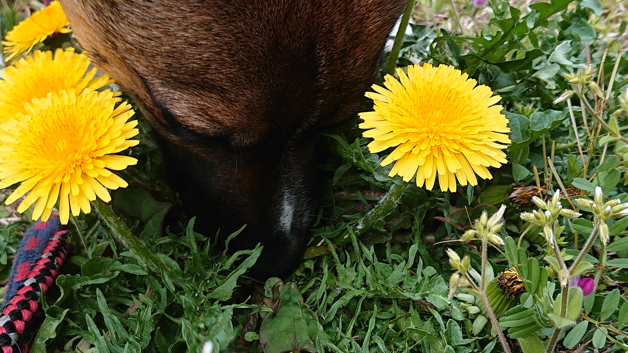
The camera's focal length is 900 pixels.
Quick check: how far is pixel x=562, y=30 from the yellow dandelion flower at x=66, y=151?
About 20.3 cm apart.
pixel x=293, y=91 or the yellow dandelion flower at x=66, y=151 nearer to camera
The yellow dandelion flower at x=66, y=151.
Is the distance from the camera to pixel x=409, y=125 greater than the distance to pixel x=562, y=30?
no
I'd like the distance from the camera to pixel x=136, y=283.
I'd say 31.3 cm.
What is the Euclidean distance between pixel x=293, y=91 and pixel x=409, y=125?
I get 5.6 cm.
